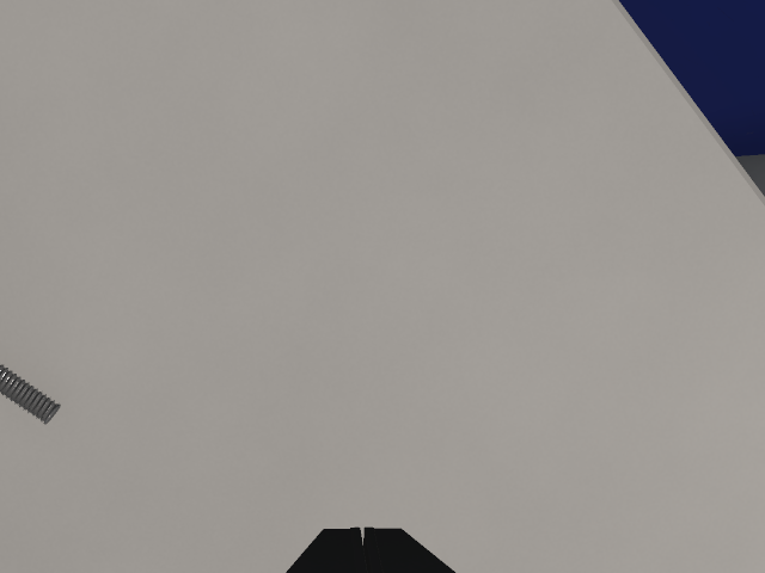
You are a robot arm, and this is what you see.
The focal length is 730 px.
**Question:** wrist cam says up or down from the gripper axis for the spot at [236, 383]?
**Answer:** Up

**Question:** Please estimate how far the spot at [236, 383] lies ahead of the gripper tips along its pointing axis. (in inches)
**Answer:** 0.6 in

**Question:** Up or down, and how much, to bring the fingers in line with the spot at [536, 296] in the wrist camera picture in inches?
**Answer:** Up by 1.9 in

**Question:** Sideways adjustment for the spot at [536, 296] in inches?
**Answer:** Right by 1.4 in

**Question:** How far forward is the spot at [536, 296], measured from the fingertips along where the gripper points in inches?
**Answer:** 0.6 in

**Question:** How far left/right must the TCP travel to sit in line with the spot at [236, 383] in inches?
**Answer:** Left by 1.0 in

